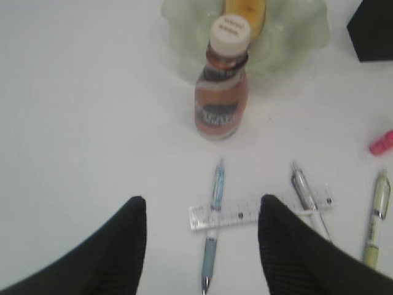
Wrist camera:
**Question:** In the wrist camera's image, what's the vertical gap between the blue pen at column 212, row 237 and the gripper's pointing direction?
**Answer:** Looks like 5.5 inches down.

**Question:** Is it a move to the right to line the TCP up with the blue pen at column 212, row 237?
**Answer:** Yes

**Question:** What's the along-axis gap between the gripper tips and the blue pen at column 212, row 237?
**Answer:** Estimated 6.3 inches.

